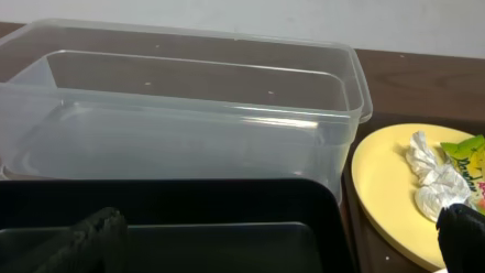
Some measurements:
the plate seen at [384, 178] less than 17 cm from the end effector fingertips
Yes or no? No.
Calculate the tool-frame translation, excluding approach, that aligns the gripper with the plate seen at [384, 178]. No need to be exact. 10 cm right, then 15 cm down.
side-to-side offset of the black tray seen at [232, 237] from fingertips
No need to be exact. 4 cm left.
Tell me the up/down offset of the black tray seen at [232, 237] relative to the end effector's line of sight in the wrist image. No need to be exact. 14 cm down.
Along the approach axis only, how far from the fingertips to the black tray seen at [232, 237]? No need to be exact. 13 cm.
